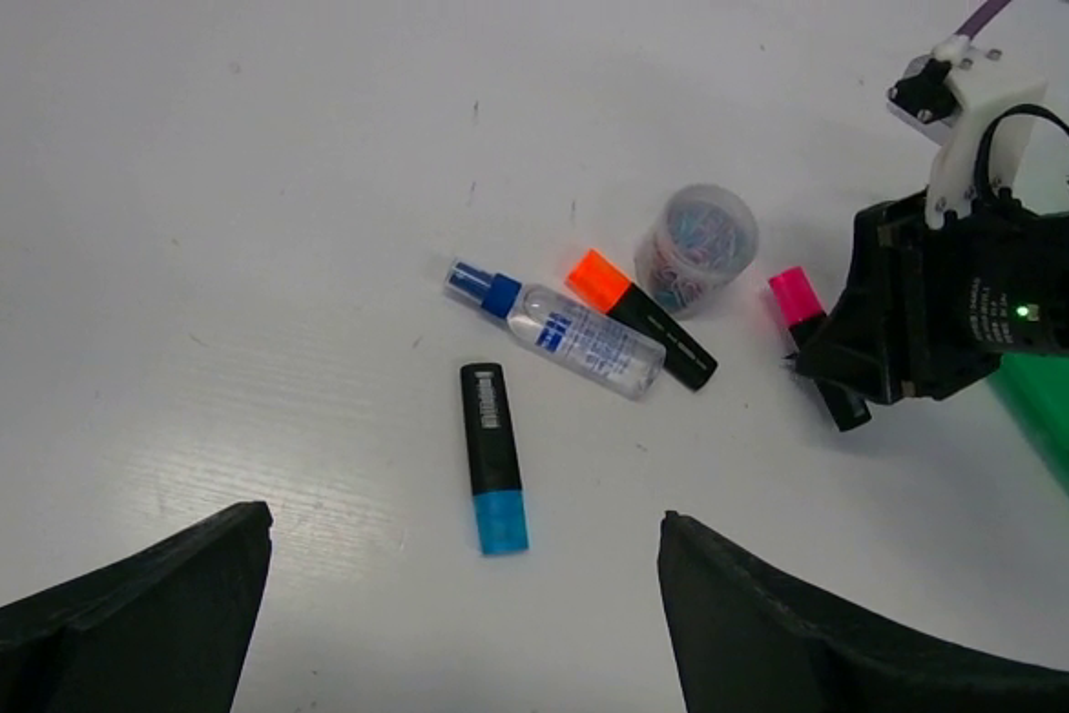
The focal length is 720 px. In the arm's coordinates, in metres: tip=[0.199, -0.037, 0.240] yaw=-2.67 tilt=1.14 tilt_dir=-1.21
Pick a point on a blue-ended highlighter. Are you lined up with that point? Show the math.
Blue-ended highlighter: pixel (491, 456)
Where the gripper would land if it went straight down: (371, 580)
Error right in the picture ~ 0.059 m
Error up in the picture ~ 0.065 m
Picture right, in the arm's axes = (cos(yaw), sin(yaw)) = (cos(-2.67), sin(-2.67)) = (-0.891, -0.454)
Picture up, in the arm's axes = (-sin(yaw), cos(yaw)) = (0.454, -0.891)
Move = error right * picture right + error up * picture up = 0.059 * (-0.891, -0.454) + 0.065 * (0.454, -0.891) = (-0.023, -0.085) m
Target = tip + move = (0.199, -0.037) + (-0.023, -0.085) = (0.176, -0.122) m
Length of the move = sqrt((-0.023)**2 + (-0.085)**2) = 0.088 m
Lined up (within 0.02 m)? 0.088 >= 0.02, so no
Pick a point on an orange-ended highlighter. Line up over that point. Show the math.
Orange-ended highlighter: pixel (641, 316)
Where the gripper would land if it went straight down: (371, 580)
Error right in the picture ~ 0.147 m
Error up in the picture ~ 0.155 m
Picture right, in the arm's axes = (cos(yaw), sin(yaw)) = (cos(-2.67), sin(-2.67)) = (-0.891, -0.454)
Picture up, in the arm's axes = (-sin(yaw), cos(yaw)) = (0.454, -0.891)
Move = error right * picture right + error up * picture up = 0.147 * (-0.891, -0.454) + 0.155 * (0.454, -0.891) = (-0.061, -0.205) m
Target = tip + move = (0.199, -0.037) + (-0.061, -0.205) = (0.138, -0.242) m
Length of the move = sqrt((-0.061)**2 + (-0.205)**2) = 0.214 m
Lined up already (within 0.02 m)? 0.214 >= 0.02, so no
